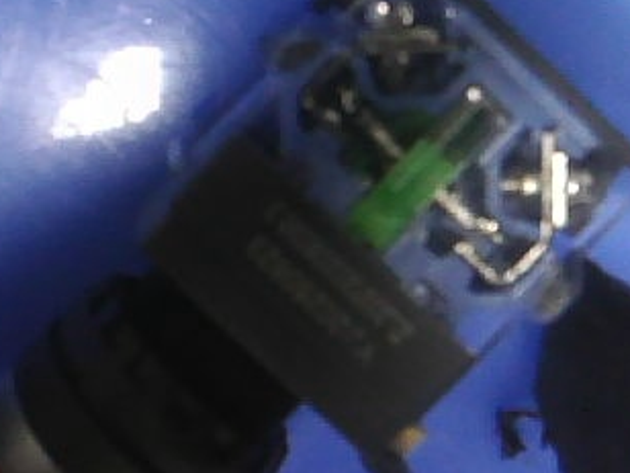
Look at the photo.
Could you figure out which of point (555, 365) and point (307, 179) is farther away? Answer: Point (555, 365)
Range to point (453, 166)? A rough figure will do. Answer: 9cm
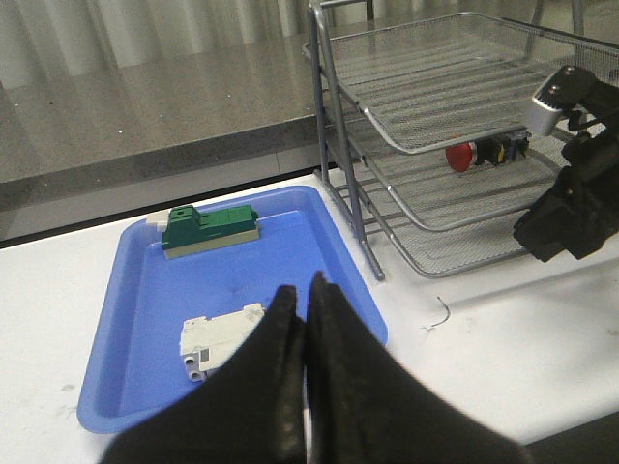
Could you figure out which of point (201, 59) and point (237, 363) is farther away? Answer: Point (201, 59)
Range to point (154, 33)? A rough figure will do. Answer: 115cm
